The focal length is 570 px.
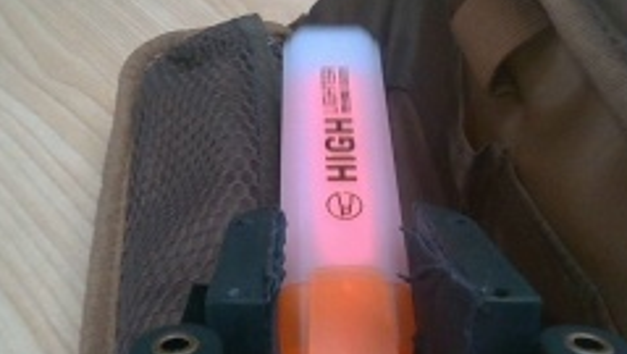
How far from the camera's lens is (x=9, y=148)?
23.1 centimetres

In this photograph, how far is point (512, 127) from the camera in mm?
136

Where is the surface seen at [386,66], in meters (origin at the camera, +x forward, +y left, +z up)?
(0.221, -0.028, 0.041)

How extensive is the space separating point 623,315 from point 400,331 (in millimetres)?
52

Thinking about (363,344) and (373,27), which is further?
(373,27)

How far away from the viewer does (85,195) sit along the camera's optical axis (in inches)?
8.48

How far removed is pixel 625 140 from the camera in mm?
105

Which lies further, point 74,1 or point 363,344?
point 74,1

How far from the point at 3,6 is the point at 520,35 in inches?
10.95

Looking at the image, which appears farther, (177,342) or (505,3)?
(505,3)

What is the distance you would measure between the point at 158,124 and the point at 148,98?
1.4 centimetres

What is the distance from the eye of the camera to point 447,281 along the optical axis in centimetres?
8.0

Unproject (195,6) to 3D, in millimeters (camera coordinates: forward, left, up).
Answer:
(302, 62, 88)

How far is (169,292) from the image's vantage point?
5.15 inches

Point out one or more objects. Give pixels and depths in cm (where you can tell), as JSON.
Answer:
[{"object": "mesh pocket", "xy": [190, 169]}, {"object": "highlighter", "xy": [339, 169], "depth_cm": 12.0}]

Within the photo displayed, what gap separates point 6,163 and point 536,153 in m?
0.198

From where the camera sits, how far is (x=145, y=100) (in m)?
0.184

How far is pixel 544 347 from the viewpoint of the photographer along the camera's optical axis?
68 millimetres
